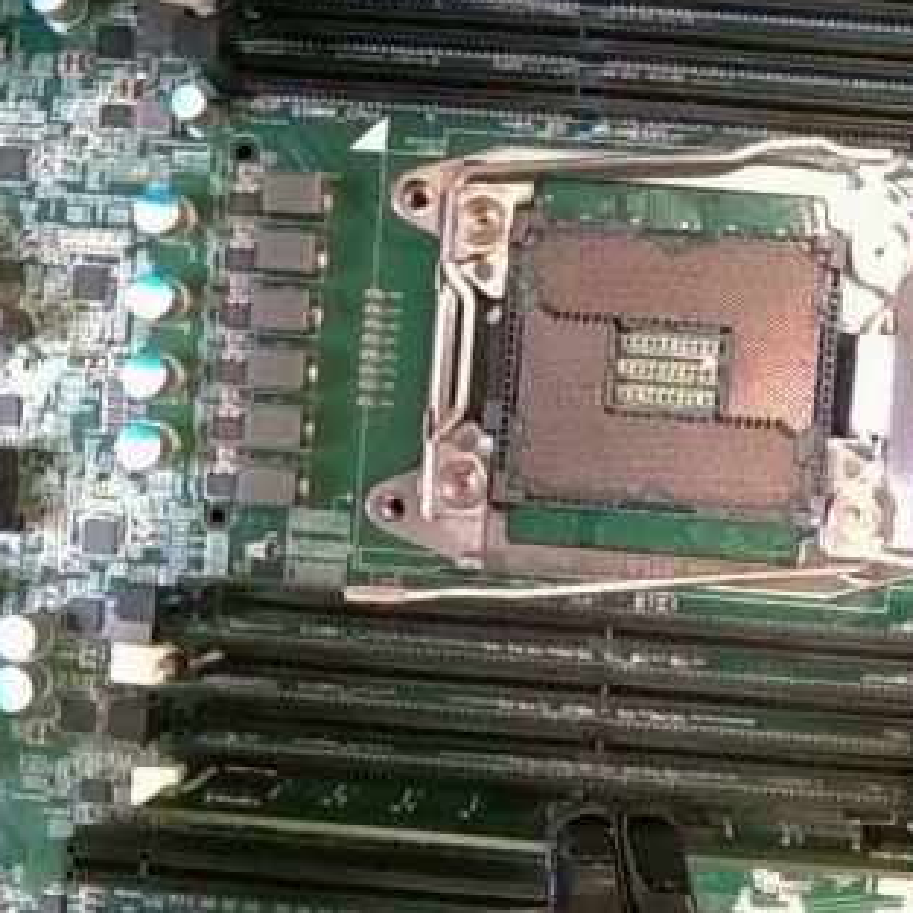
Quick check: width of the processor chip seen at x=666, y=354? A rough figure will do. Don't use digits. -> Two inches
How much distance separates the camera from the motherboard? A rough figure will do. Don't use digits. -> Eight inches
